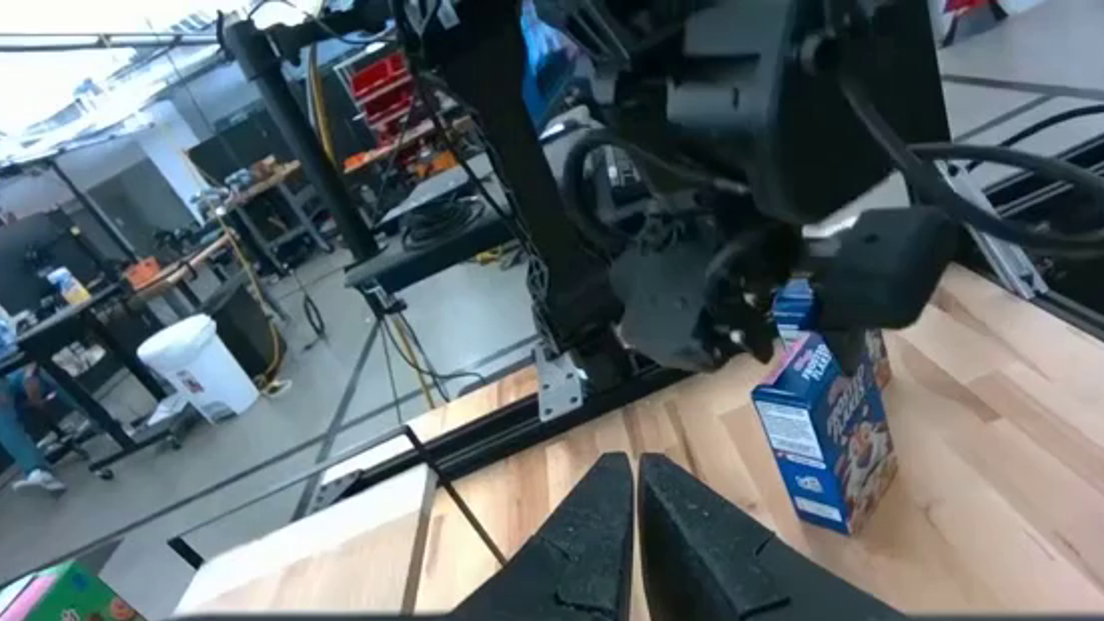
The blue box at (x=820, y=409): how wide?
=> 8.3 centimeters.
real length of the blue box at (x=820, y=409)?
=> 13.0 centimeters.
